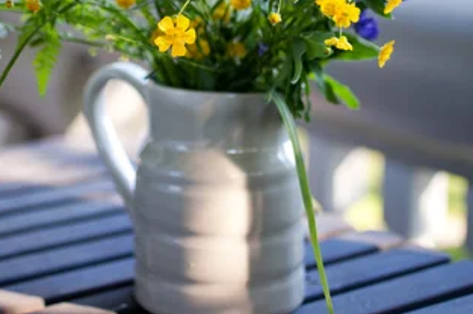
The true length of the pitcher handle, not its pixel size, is 4.4 in.
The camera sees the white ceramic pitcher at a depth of 43.6 in.
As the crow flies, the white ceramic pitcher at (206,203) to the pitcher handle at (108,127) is 6.1 in.
